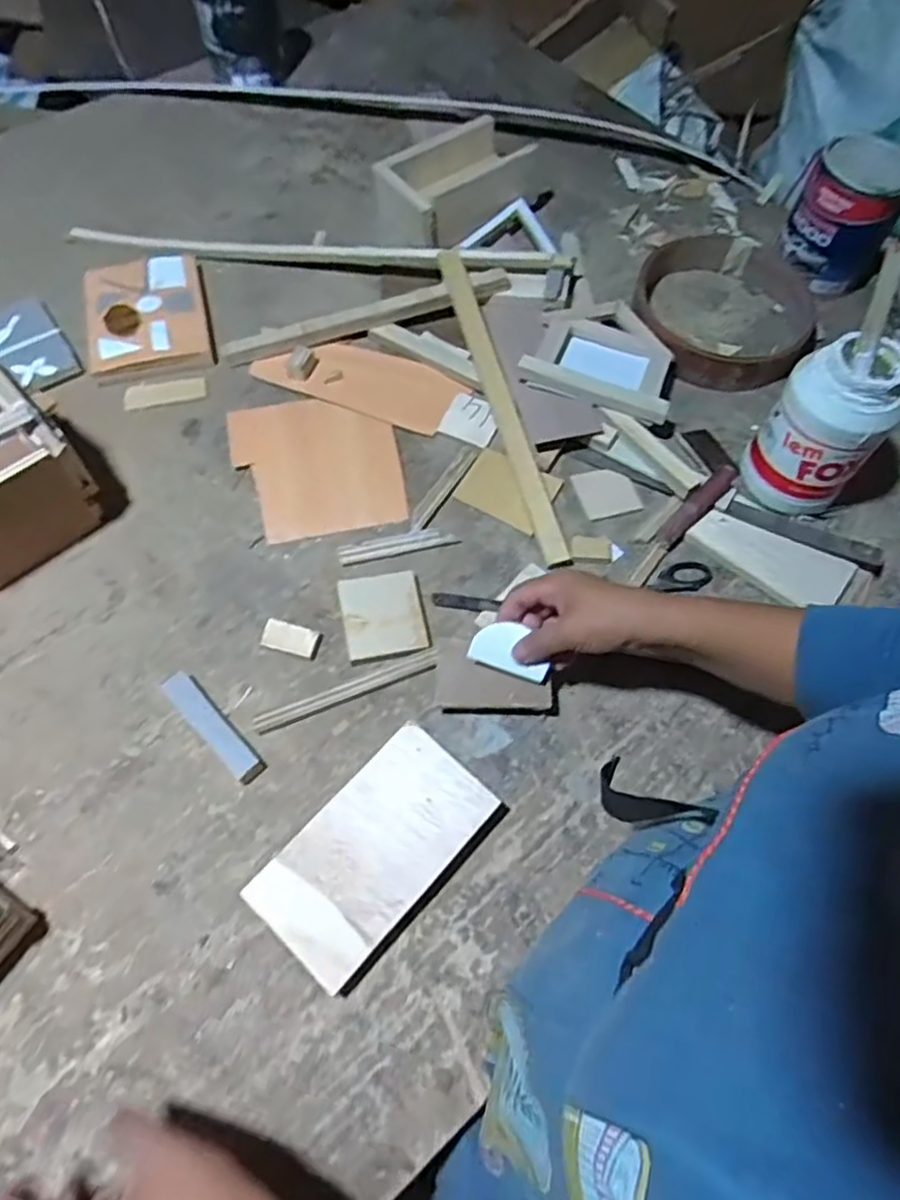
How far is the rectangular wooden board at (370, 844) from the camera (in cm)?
52.7
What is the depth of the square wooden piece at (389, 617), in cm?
62.1
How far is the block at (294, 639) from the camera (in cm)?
61.2
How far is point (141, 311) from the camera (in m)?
0.760
